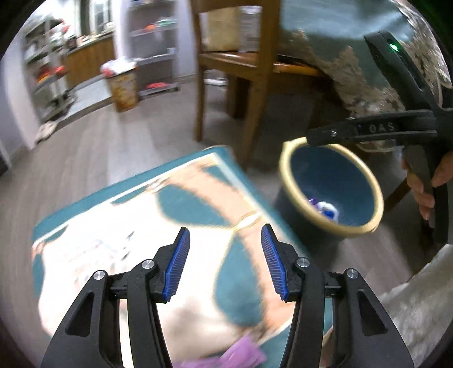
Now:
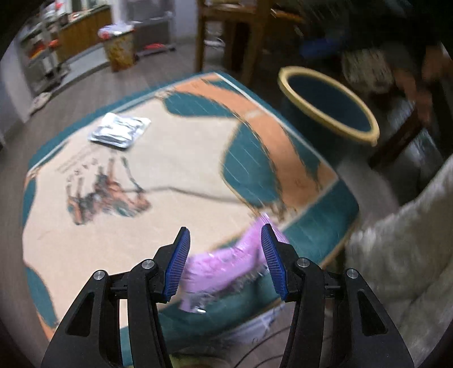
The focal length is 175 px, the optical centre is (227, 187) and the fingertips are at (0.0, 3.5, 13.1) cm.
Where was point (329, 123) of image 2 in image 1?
[324, 224]
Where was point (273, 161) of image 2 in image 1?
[260, 282]
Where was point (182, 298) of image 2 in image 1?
out of view
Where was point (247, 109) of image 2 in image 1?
[242, 213]
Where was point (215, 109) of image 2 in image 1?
[208, 213]
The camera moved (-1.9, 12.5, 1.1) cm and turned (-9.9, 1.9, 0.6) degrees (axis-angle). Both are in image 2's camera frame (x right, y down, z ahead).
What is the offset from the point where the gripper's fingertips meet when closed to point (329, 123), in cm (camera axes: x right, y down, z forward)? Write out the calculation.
Same point in image 1: (324, 224)
Lens distortion: too large to triangulate
Depth ≈ 24.2 cm
Right of the camera ≈ 17.0 cm
Down from the camera ≈ -10.6 cm
Offset = (right, down, depth) - fingertips = (17.0, -10.6, 24.2) - (0.0, 3.5, 13.1) = (17.0, -14.1, 11.1) cm
Would the fingertips close on that exact spot? no
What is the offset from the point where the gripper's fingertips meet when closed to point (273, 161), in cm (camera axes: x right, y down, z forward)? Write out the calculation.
Same point in image 1: (260, 282)
Lens distortion: too large to triangulate
Depth ≈ 22.4 cm
Right of the camera = (x - centre x) * depth / focal length = (273 - 227) * 22.4 / 175 = 5.9 cm
Down from the camera = (y - centre y) * depth / focal length = (161 - 187) * 22.4 / 175 = -3.3 cm
Offset = (right, down, depth) - fingertips = (5.9, -3.3, 22.4) - (0.0, 3.5, 13.1) = (5.9, -6.8, 9.3) cm
Would the fingertips close on that exact spot? no
